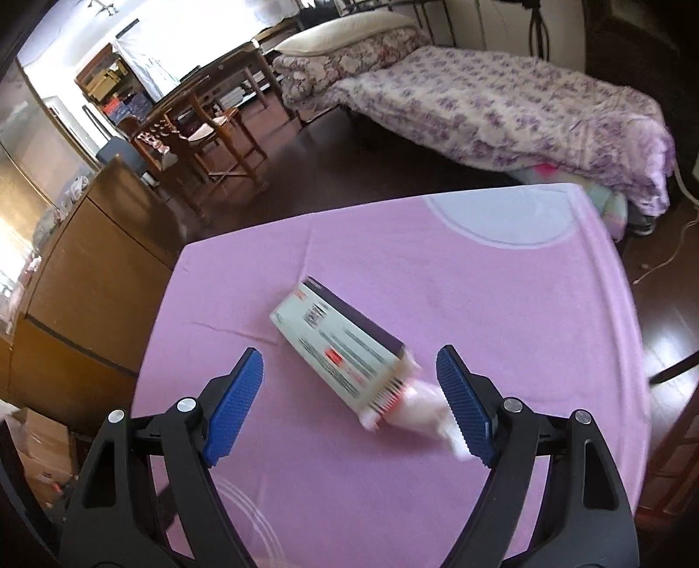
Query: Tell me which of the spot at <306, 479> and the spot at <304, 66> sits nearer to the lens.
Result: The spot at <306, 479>.
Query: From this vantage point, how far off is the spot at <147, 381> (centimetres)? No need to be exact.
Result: 23 centimetres.
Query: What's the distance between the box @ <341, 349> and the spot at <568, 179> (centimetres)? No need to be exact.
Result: 55 centimetres.
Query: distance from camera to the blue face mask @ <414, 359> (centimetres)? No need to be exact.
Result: Not in the image.
